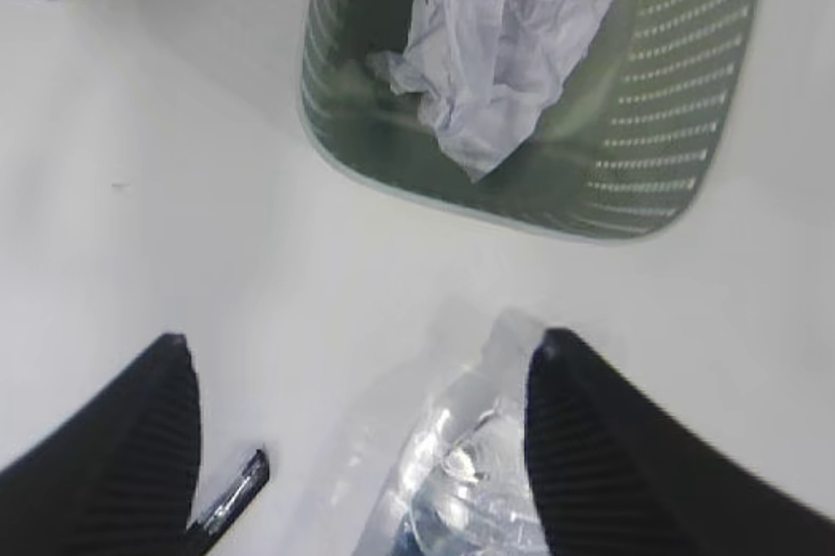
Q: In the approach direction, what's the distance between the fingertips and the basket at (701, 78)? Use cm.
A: 18.6 centimetres.
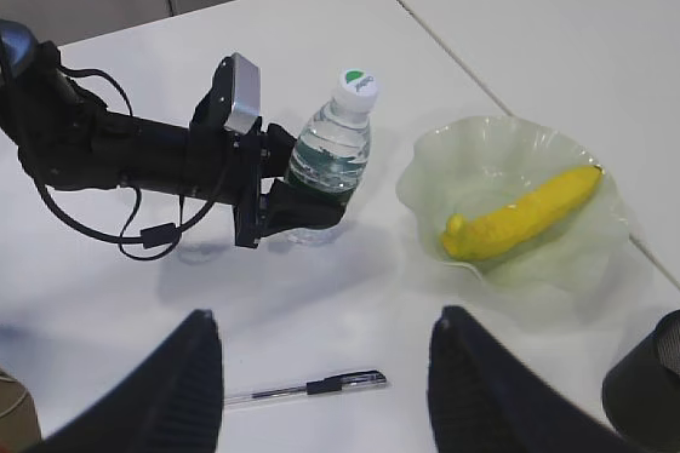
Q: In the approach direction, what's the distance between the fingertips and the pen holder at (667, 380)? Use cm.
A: 22.7 centimetres.
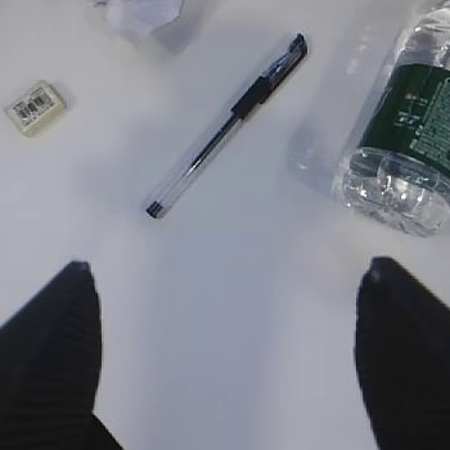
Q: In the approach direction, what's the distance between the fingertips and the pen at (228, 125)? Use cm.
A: 26.7 centimetres.
